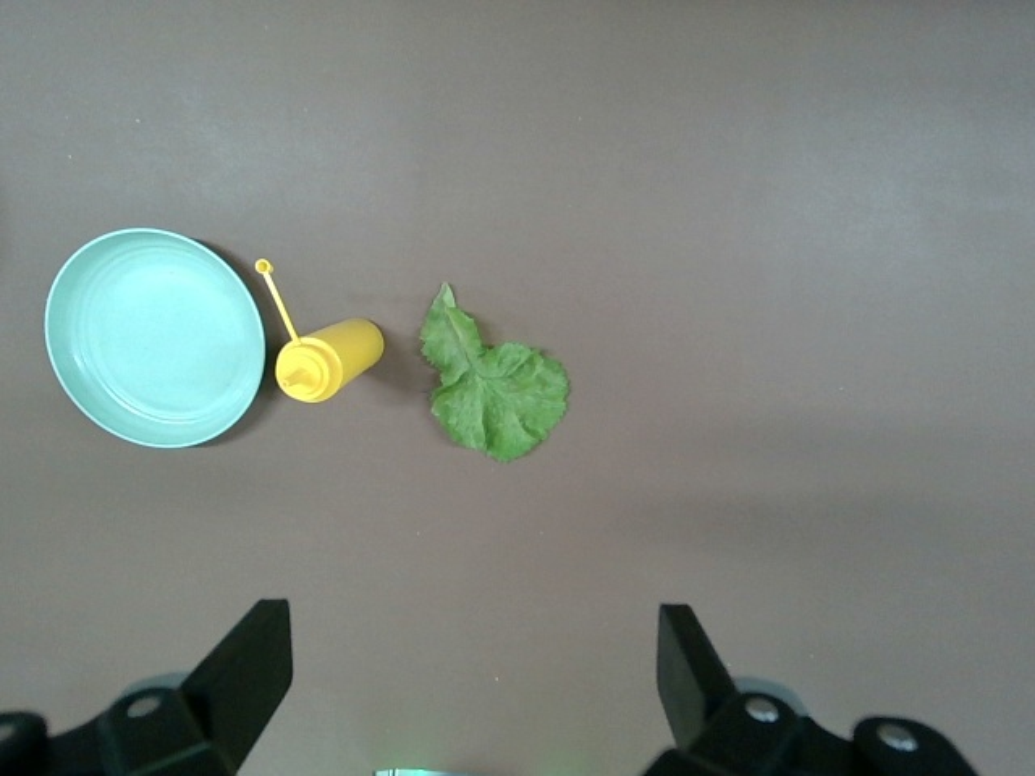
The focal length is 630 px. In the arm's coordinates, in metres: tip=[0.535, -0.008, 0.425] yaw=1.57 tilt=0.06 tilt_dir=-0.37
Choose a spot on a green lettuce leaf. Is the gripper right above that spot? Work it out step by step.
Green lettuce leaf: at (495, 388)
Spot straight below the gripper: (516, 377)
Error right in the picture: about -0.019 m
Error up in the picture: about -0.010 m
Picture right, in the arm's axes = (cos(yaw), sin(yaw)) = (cos(1.57), sin(1.57)) = (0.001, 1.000)
Picture up, in the arm's axes = (-sin(yaw), cos(yaw)) = (-1.000, 0.001)
Move = error right * picture right + error up * picture up = -0.019 * (0.001, 1.000) + (-0.010) * (-1.000, 0.001) = (0.010, -0.019) m
Goal = tip + move = (0.535, -0.008) + (0.010, -0.019) = (0.545, -0.027) m
Length of the move = sqrt(0.010^2 + (-0.019)^2) = 0.021 m
Lined up (within 0.02 m)? 0.021 >= 0.02, so no
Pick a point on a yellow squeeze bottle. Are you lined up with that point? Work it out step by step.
Yellow squeeze bottle: at (327, 361)
Spot straight below the gripper: (516, 377)
Error right in the picture: about -0.129 m
Error up in the picture: about 0.033 m
Picture right, in the arm's axes = (cos(yaw), sin(yaw)) = (cos(1.57), sin(1.57)) = (0.001, 1.000)
Picture up, in the arm's axes = (-sin(yaw), cos(yaw)) = (-1.000, 0.001)
Move = error right * picture right + error up * picture up = -0.129 * (0.001, 1.000) + 0.033 * (-1.000, 0.001) = (-0.033, -0.129) m
Goal = tip + move = (0.535, -0.008) + (-0.033, -0.129) = (0.502, -0.137) m
Length of the move = sqrt((-0.033)^2 + (-0.129)^2) = 0.133 m
Lined up (within 0.02 m)? 0.133 >= 0.02, so no
